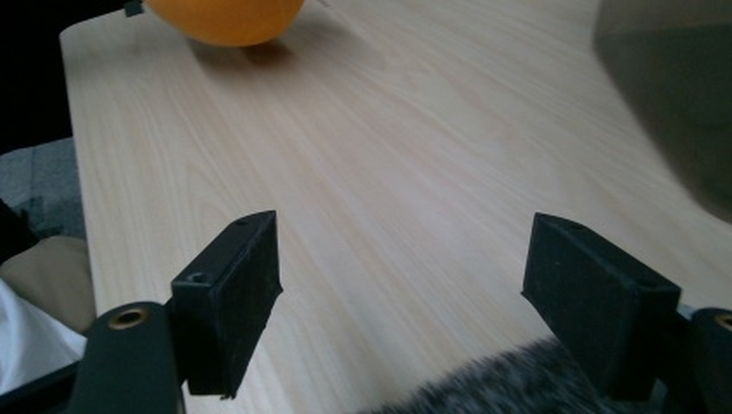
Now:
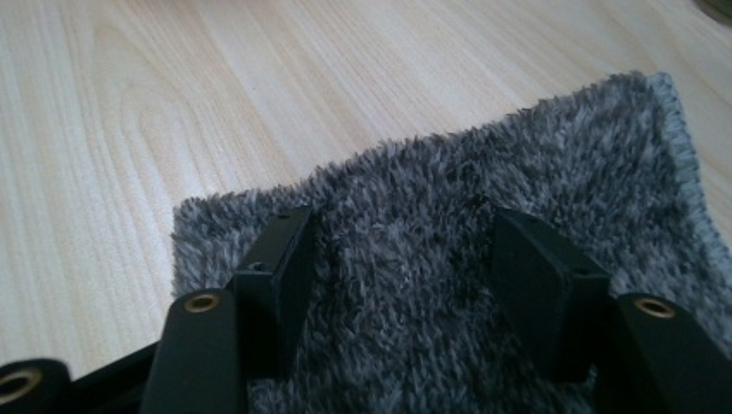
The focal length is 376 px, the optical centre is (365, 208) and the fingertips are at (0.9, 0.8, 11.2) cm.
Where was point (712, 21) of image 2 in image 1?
[715, 219]
